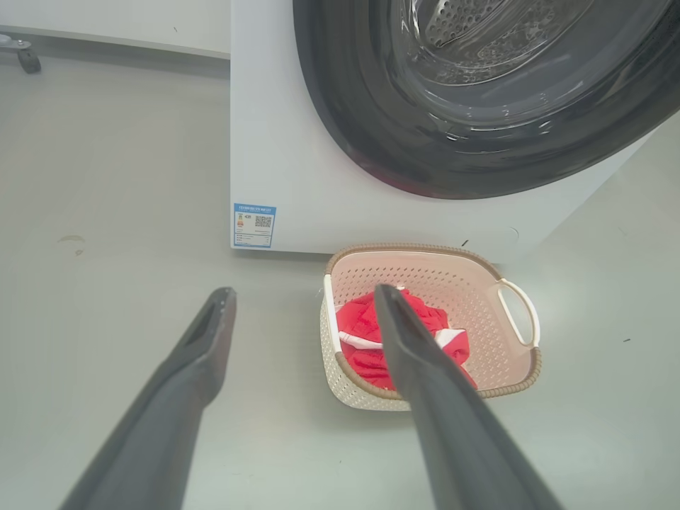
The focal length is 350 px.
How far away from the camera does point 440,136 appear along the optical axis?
44.4 cm

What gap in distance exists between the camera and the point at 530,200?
596 mm

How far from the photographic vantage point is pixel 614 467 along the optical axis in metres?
0.563

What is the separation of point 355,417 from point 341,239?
11.66 inches

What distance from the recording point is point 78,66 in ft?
2.981

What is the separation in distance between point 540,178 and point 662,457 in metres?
0.556

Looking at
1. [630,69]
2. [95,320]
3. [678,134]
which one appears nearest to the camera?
[630,69]

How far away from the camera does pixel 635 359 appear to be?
2.359 ft

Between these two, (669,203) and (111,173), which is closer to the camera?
(111,173)

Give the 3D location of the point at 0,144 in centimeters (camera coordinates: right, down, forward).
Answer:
(-72.8, -24.1, 67.6)

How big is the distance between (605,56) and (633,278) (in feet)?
2.312

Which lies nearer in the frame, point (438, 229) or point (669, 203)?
point (438, 229)

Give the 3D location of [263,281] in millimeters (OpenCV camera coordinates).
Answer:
(-138, 49, 624)

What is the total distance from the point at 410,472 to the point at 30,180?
86.6 cm

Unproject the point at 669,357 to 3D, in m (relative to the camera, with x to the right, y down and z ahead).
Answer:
(0.700, 0.217, 0.746)

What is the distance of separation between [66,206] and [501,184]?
2.472 feet

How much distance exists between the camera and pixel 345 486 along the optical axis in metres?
0.454

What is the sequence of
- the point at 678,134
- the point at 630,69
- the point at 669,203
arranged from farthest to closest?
the point at 678,134, the point at 669,203, the point at 630,69

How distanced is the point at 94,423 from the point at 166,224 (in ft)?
1.199

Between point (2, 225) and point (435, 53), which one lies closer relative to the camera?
point (435, 53)

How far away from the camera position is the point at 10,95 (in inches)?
30.74

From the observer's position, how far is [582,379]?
2.158ft

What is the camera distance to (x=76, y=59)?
3.045ft
